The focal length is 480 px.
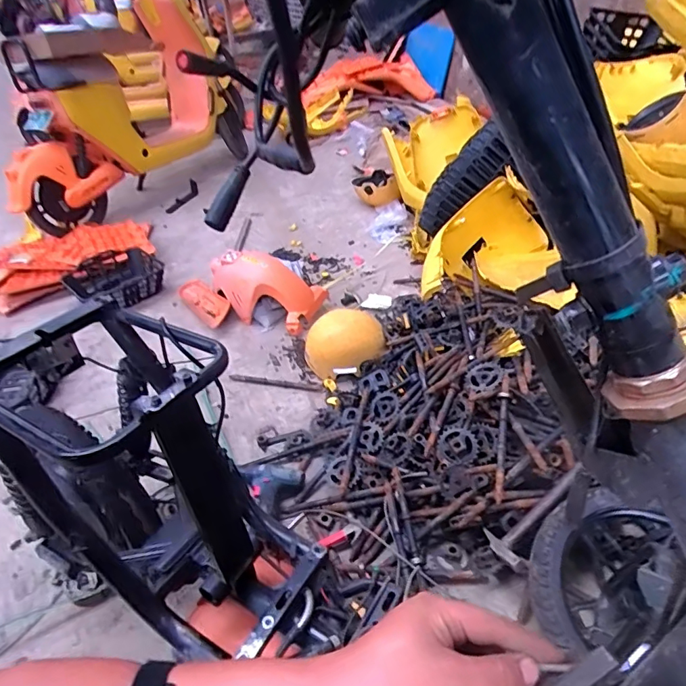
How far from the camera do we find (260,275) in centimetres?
154.9

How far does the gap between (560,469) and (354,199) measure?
1.727 m

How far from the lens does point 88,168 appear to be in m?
2.240

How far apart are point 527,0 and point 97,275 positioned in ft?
6.383

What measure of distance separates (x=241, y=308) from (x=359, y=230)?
2.392 feet

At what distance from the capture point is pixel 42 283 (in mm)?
1765

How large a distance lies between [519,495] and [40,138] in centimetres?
252.9

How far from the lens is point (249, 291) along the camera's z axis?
1.565 metres

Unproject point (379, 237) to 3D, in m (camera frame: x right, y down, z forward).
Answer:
(0.153, -0.445, 2.024)

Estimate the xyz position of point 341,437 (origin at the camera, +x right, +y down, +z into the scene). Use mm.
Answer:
(-4, 225, 1143)

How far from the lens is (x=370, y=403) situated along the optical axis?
117.8 cm

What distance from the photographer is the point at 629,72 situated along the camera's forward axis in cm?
146.6

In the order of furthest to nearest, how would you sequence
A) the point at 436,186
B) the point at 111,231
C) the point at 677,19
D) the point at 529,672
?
the point at 111,231 > the point at 436,186 > the point at 677,19 > the point at 529,672

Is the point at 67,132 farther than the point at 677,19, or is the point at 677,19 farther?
the point at 67,132

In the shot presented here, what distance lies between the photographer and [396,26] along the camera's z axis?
169 millimetres

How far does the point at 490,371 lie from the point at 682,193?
650 millimetres

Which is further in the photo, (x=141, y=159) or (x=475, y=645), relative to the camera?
(x=141, y=159)

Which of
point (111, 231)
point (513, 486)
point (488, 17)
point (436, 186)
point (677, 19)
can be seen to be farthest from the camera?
point (111, 231)

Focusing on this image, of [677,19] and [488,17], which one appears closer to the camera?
[488,17]

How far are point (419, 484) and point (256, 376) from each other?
0.607 metres

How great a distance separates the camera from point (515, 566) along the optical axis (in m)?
0.864

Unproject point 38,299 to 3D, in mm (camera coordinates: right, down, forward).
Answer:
(-1120, -160, 1760)

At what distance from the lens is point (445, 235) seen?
1.398 meters
